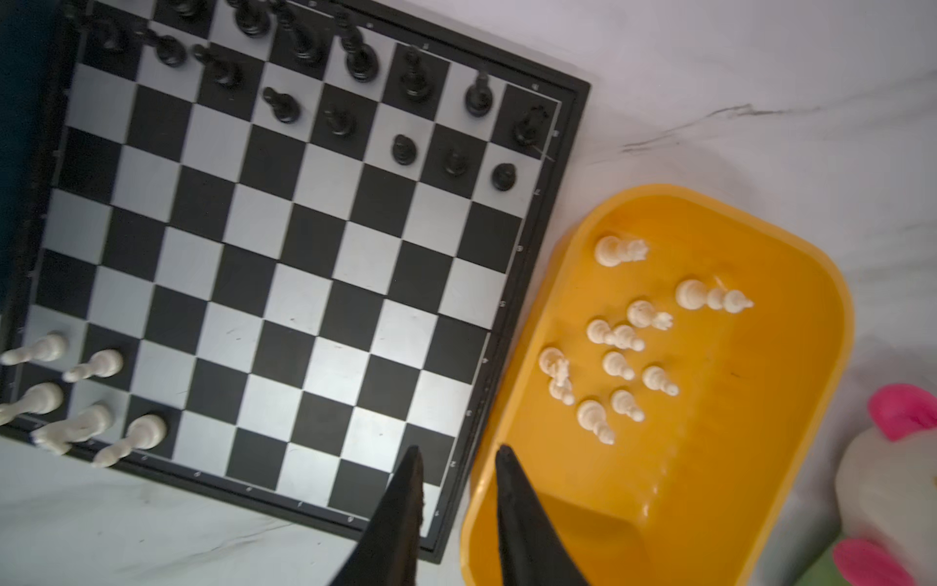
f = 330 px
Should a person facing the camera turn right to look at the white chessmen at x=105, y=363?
yes

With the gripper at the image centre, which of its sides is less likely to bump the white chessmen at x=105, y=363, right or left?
right

